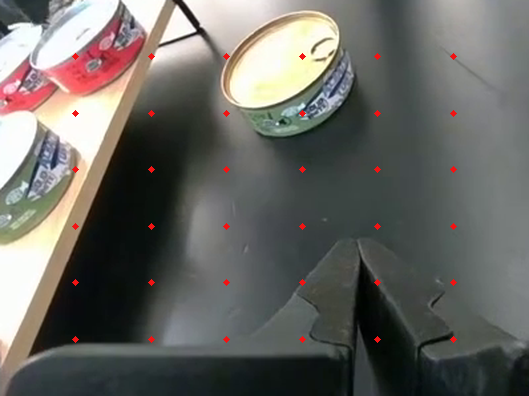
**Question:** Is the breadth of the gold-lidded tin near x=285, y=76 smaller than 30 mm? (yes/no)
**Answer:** no

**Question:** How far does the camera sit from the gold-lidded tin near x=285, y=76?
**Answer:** around 267 mm

